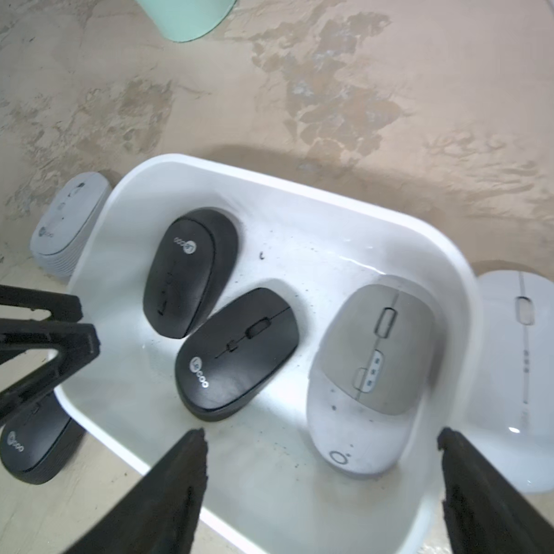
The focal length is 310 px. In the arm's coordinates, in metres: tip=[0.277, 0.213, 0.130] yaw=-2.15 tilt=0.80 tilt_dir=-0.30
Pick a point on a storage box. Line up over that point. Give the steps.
Storage box: pixel (340, 225)
Spot straight below the gripper: (363, 420)
Error right in the image ≈ -0.010 m
Error up in the image ≈ 0.105 m
Image right, in the arm's axes = (cos(yaw), sin(yaw)) = (cos(-2.15), sin(-2.15)) = (-0.547, -0.837)
Image up, in the arm's axes = (-sin(yaw), cos(yaw)) = (0.837, -0.547)
Move = error right · image right + error up · image up = -0.010 · (-0.547, -0.837) + 0.105 · (0.837, -0.547) = (0.093, -0.049) m
Target = tip + move = (0.277, 0.213) + (0.093, -0.049) = (0.370, 0.164) m
Length of the move = √(0.093² + (-0.049)²) = 0.105 m
Lined up before the move (within 0.02 m)? 0.105 ≥ 0.02, so no
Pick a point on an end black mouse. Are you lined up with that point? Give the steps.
End black mouse: pixel (192, 271)
Spot straight below the gripper: (363, 420)
Error right in the image ≈ -0.127 m
Error up in the image ≈ 0.089 m
Image right, in the arm's axes = (cos(yaw), sin(yaw)) = (cos(-2.15), sin(-2.15)) = (-0.547, -0.837)
Image up, in the arm's axes = (-sin(yaw), cos(yaw)) = (0.837, -0.547)
Move = error right · image right + error up · image up = -0.127 · (-0.547, -0.837) + 0.089 · (0.837, -0.547) = (0.144, 0.058) m
Target = tip + move = (0.277, 0.213) + (0.144, 0.058) = (0.421, 0.271) m
Length of the move = √(0.144² + 0.058²) = 0.155 m
Lined up (within 0.02 m)? 0.155 ≥ 0.02, so no
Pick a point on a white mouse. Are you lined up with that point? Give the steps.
White mouse: pixel (69, 220)
Spot straight below the gripper: (363, 420)
Error right in the image ≈ -0.267 m
Error up in the image ≈ 0.145 m
Image right, in the arm's axes = (cos(yaw), sin(yaw)) = (cos(-2.15), sin(-2.15)) = (-0.547, -0.837)
Image up, in the arm's axes = (-sin(yaw), cos(yaw)) = (0.837, -0.547)
Move = error right · image right + error up · image up = -0.267 · (-0.547, -0.837) + 0.145 · (0.837, -0.547) = (0.267, 0.144) m
Target = tip + move = (0.277, 0.213) + (0.267, 0.144) = (0.544, 0.357) m
Length of the move = √(0.267² + 0.144²) = 0.303 m
Lined up (within 0.02 m)? 0.303 ≥ 0.02, so no
